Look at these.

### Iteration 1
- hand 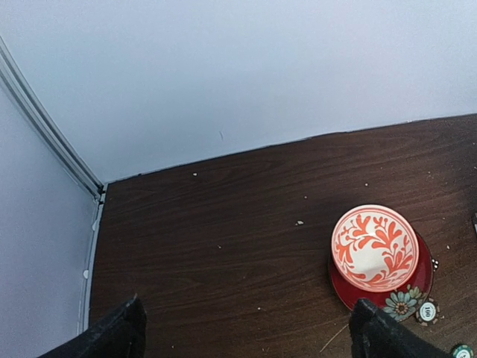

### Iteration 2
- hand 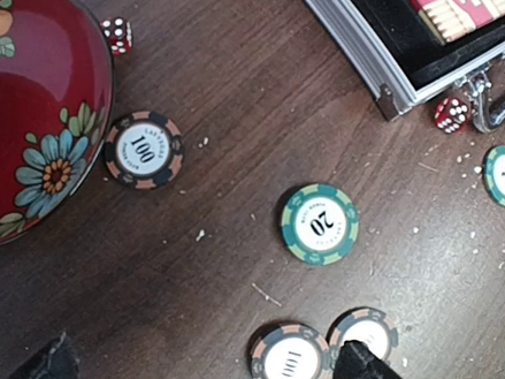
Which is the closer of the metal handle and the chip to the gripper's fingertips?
chip
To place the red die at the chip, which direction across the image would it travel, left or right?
left
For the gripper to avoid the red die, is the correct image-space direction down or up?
down
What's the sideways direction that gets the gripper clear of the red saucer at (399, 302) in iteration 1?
left
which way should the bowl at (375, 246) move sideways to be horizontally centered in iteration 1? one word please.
left
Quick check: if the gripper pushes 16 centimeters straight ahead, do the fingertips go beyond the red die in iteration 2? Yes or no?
yes
